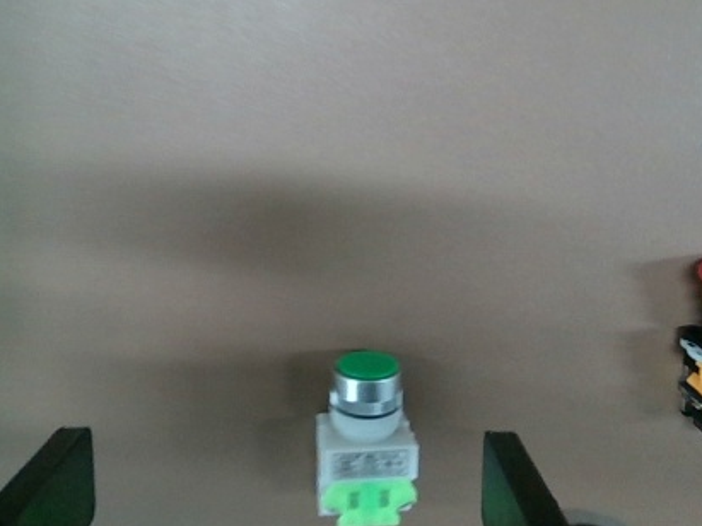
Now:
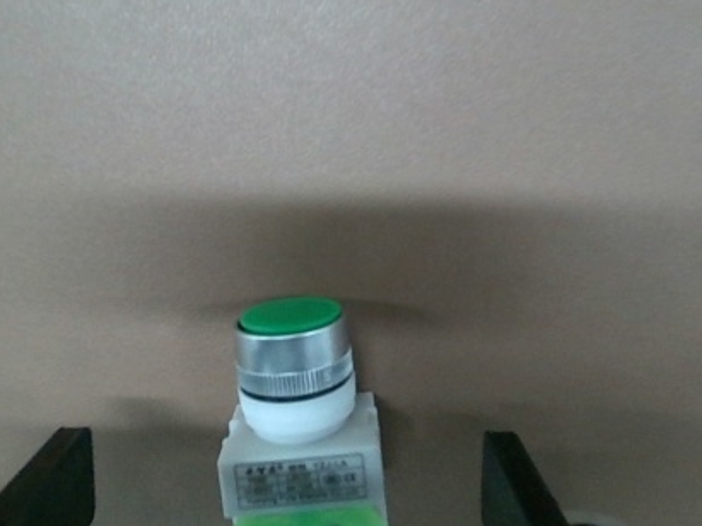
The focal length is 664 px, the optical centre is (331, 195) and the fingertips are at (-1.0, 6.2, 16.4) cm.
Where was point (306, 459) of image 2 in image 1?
[374, 452]
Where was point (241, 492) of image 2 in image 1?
[335, 469]
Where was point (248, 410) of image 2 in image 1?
[338, 420]
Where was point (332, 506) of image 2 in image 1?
[385, 479]
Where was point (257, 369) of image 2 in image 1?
[347, 397]
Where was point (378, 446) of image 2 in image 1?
[416, 446]
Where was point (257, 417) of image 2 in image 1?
[344, 426]
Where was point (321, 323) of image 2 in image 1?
[388, 375]
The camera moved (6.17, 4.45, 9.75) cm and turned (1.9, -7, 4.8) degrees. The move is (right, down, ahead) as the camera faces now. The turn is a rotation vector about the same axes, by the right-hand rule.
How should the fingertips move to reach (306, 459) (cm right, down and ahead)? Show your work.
In image 1: (374, 452)
Lens distortion: small
With the camera's turn undone = (374, 452) rotated by (-1.9, 7, -4.8) degrees = (481, 474)
Disparity in x = 481 - 306 = 175 px
Pixels from centre = 481 - 331 = 150 px
Depth = (focal length * move right - pixels from centre * move ahead) / disparity = (664 * 6.17 - 150 * 9.75) / 175 = (4096.88 - 1462.5) / 175 = 2634.38 / 175 = 15.1 cm
Right of the camera = (x - centre x) * depth / focal length = (306 - 331) * 15.1 / 664 = -0.6 cm
Down from the camera = (y - centre y) * depth / focal length = (459 - 195) * 15.1 / 664 = 6.0 cm
From the fingertips = (right, down, depth) - fingertips = (-0.6, 6.0, 15.1) - (-1.0, 6.2, 16.4) = (0.4, -0.2, -1.3) cm
Would closing now pinch that exact spot? yes
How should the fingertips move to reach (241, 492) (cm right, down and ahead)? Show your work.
In image 1: (335, 469)
Lens distortion: small
With the camera's turn undone = (335, 469) rotated by (-1.9, 7, -4.8) degrees = (442, 493)
Disparity in x = 442 - 241 = 201 px
Pixels from centre = 442 - 331 = 111 px
Depth = (focal length * move right - pixels from centre * move ahead) / disparity = (664 * 6.17 - 111 * 9.75) / 201 = (4096.88 - 1082.25) / 201 = 3014.63 / 201 = 15.0 cm
Right of the camera = (x - centre x) * depth / focal length = (241 - 331) * 15.0 / 664 = -2.0 cm
Down from the camera = (y - centre y) * depth / focal length = (492 - 195) * 15.0 / 664 = 6.7 cm
From the fingertips = (right, down, depth) - fingertips = (-2.0, 6.7, 15.0) - (-1.0, 6.2, 16.4) = (-1.0, 0.5, -1.4) cm
Would closing now pinch that exact spot? yes
